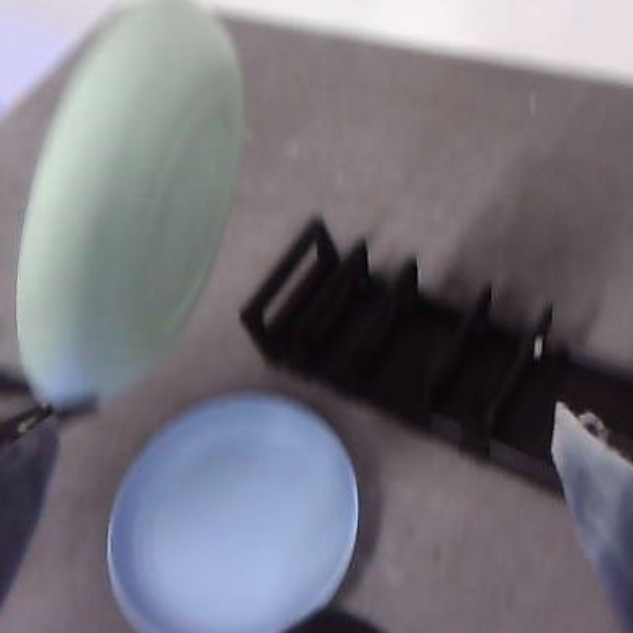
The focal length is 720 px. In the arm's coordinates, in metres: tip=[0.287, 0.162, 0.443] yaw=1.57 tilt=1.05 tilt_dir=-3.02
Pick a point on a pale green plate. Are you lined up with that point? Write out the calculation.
Pale green plate: at (136, 176)
Spot straight below the gripper: below the image
Error right in the image ≈ -0.101 m
Error up in the image ≈ 0.174 m
Image right, in the arm's axes = (cos(yaw), sin(yaw)) = (cos(1.57), sin(1.57)) = (0.001, 1.000)
Image up, in the arm's axes = (-sin(yaw), cos(yaw)) = (-1.000, 0.001)
Move = error right × image right + error up × image up = -0.101 × (0.001, 1.000) + 0.174 × (-1.000, 0.001) = (-0.174, -0.101) m
Target = tip + move = (0.287, 0.162) + (-0.174, -0.101) = (0.113, 0.061) m
Distance to move = √((-0.174)² + (-0.101)²) = 0.201 m
Lined up (within 0.02 m)? 0.201 ≥ 0.02, so no
